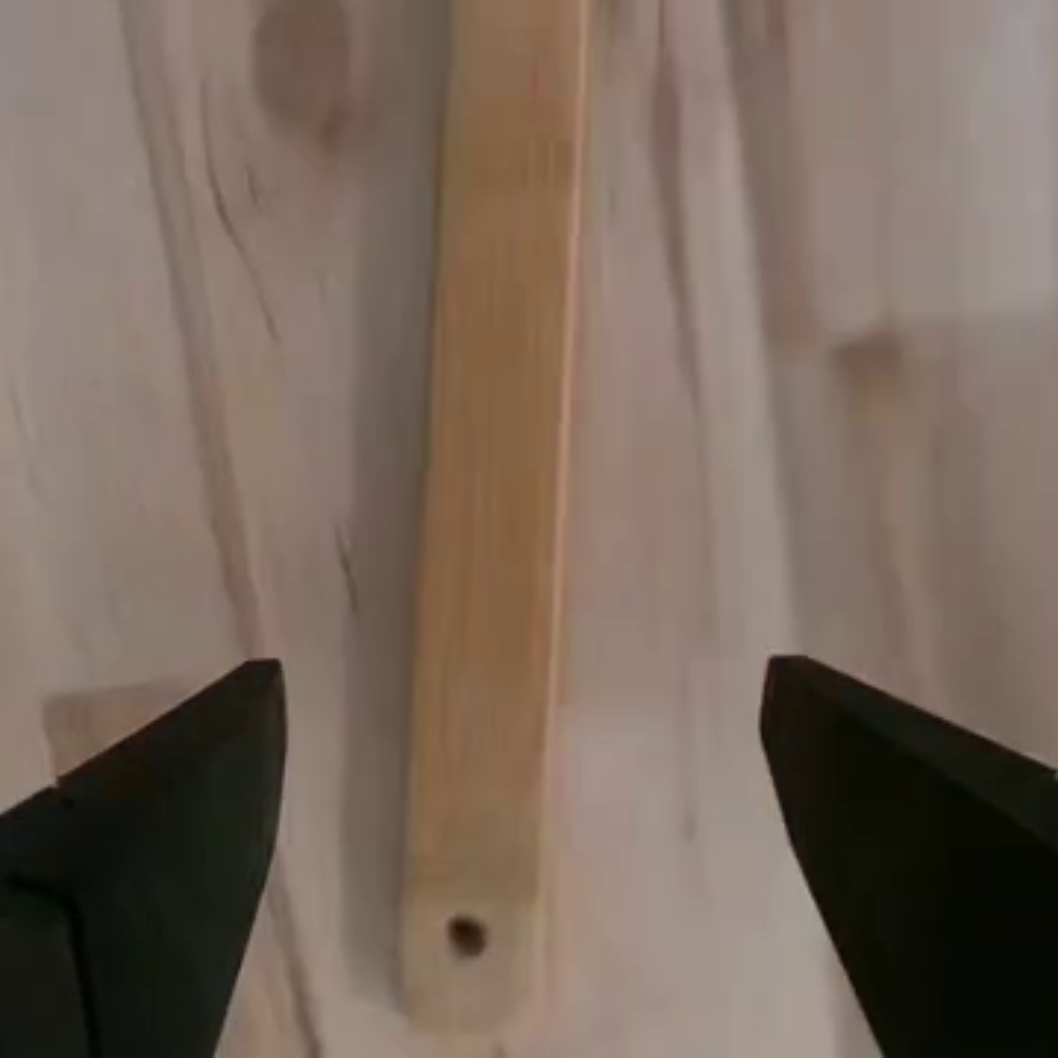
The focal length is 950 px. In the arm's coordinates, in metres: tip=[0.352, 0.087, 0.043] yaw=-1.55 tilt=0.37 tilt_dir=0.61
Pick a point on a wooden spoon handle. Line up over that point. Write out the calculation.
Wooden spoon handle: at (486, 589)
Where the gripper would land: (578, 623)
Gap right in the image ≈ -0.016 m
Gap up in the image ≈ 0.005 m
Image right, in the arm's axes = (cos(yaw), sin(yaw)) = (cos(-1.55), sin(-1.55)) = (0.021, -1.000)
Image up, in the arm's axes = (-sin(yaw), cos(yaw)) = (1.000, 0.021)
Move = gap right * image right + gap up * image up = -0.016 * (0.021, -1.000) + 0.005 * (1.000, 0.021) = (0.005, 0.016) m
Goal = tip + move = (0.352, 0.087) + (0.005, 0.016) = (0.357, 0.103) m
Distance to move = sqrt(0.005^2 + 0.016^2) = 0.017 m
Lined up to begin with (within 0.02 m)? 0.017 < 0.02, so yes
